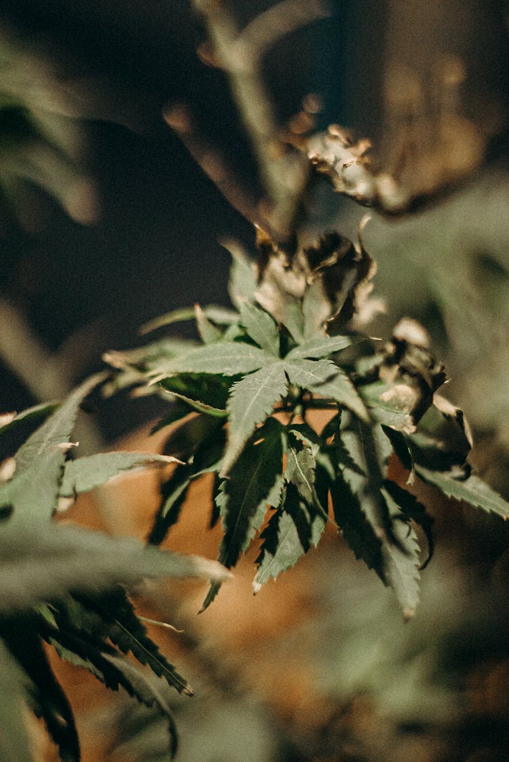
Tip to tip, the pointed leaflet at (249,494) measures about 0.048 m.
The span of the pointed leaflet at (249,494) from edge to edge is 0.014 m.
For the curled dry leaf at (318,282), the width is 0.034 m.
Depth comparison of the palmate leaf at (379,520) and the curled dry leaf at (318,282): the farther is the curled dry leaf.
